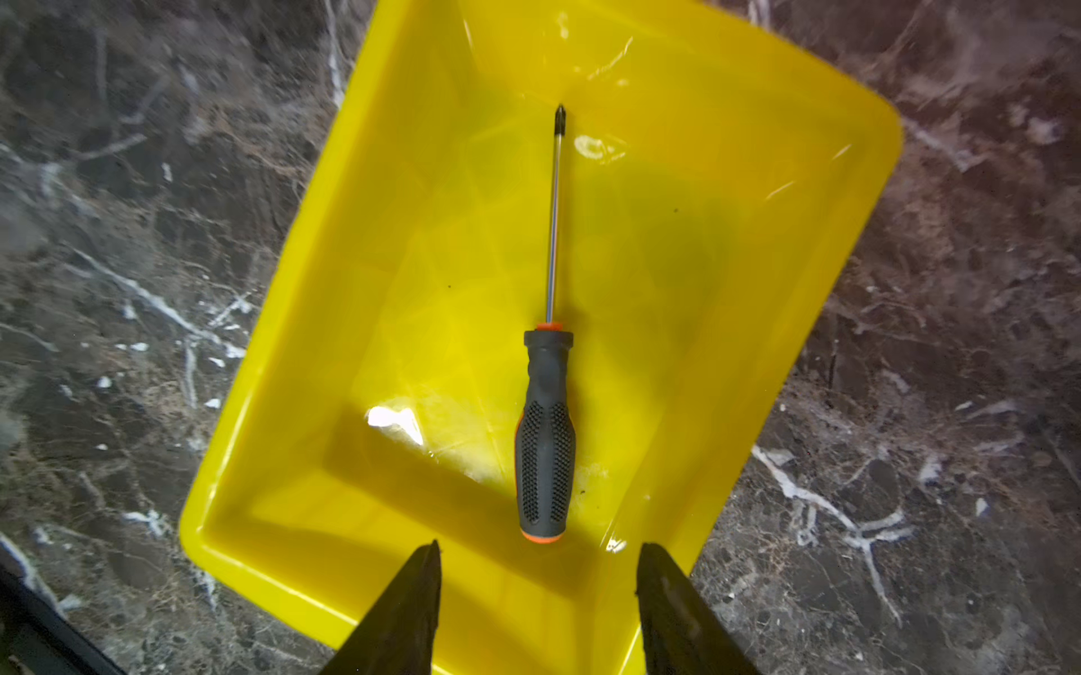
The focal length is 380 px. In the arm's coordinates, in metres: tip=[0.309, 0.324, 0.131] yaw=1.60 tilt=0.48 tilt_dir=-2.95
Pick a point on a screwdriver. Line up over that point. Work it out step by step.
Screwdriver: pixel (546, 432)
Where the gripper would land: (546, 462)
Offset right in the picture: about -0.001 m
Offset up in the picture: about 0.013 m
Picture right, in the arm's axes = (cos(yaw), sin(yaw)) = (cos(1.60), sin(1.60)) = (-0.029, 1.000)
Picture up, in the arm's axes = (-sin(yaw), cos(yaw)) = (-1.000, -0.029)
Move = offset right * picture right + offset up * picture up = -0.001 * (-0.029, 1.000) + 0.013 * (-1.000, -0.029) = (-0.013, -0.001) m
New position = tip + move = (0.309, 0.324) + (-0.013, -0.001) = (0.296, 0.323) m
Length of the move = sqrt((-0.013)^2 + (-0.001)^2) = 0.013 m
Lined up to begin with (within 0.02 m)? 0.013 < 0.02, so yes
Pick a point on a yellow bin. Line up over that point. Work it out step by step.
Yellow bin: pixel (729, 151)
Where the gripper would land: (546, 462)
Offset right in the picture: about 0.078 m
Offset up in the picture: about 0.129 m
Picture right, in the arm's axes = (cos(yaw), sin(yaw)) = (cos(1.60), sin(1.60)) = (-0.029, 1.000)
Picture up, in the arm's axes = (-sin(yaw), cos(yaw)) = (-1.000, -0.029)
Move = offset right * picture right + offset up * picture up = 0.078 * (-0.029, 1.000) + 0.129 * (-1.000, -0.029) = (-0.131, 0.074) m
New position = tip + move = (0.309, 0.324) + (-0.131, 0.074) = (0.178, 0.398) m
Length of the move = sqrt((-0.131)^2 + 0.074^2) = 0.150 m
Lined up to begin with (within 0.02 m)? 0.150 >= 0.02, so no
